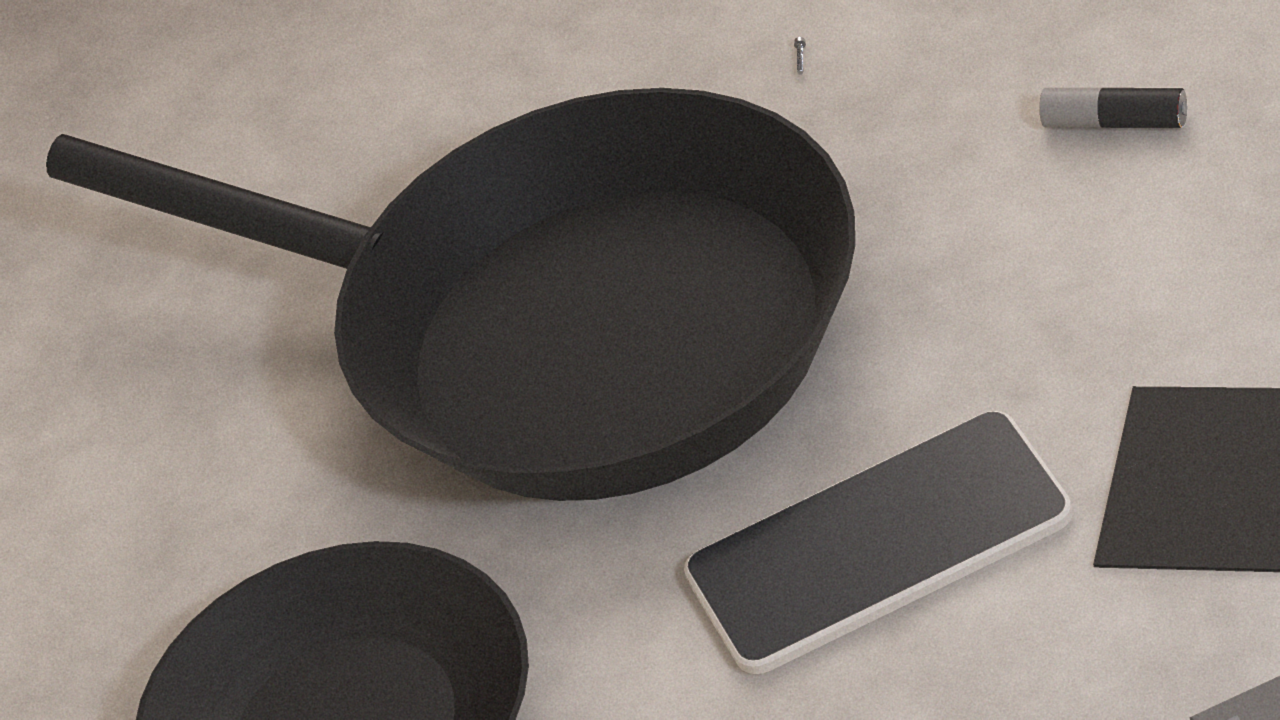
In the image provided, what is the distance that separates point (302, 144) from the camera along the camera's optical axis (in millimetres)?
2082

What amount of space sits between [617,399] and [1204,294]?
0.864 feet

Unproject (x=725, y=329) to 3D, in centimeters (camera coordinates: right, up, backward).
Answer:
(3.8, 1.4, -191.4)

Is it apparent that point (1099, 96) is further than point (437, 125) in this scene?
No

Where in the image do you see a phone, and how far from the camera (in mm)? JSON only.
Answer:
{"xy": [877, 541], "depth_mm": 1796}

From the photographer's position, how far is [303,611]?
6.051 feet

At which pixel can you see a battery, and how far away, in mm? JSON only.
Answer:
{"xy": [1113, 107], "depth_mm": 1936}

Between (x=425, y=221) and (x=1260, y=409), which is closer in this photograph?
(x=1260, y=409)

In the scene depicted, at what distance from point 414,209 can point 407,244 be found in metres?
0.017

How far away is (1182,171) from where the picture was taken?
1.918 meters

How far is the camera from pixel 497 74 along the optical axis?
2.082 meters

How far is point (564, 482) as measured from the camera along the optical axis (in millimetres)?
1836

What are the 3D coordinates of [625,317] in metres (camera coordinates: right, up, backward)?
(-0.007, 0.019, -1.935)

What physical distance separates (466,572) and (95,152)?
0.318 meters

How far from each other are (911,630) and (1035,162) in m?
0.278

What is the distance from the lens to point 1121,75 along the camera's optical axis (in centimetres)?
197.3

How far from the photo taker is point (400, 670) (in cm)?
181.7

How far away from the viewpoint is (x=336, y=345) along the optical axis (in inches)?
75.11

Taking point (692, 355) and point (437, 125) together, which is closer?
point (692, 355)
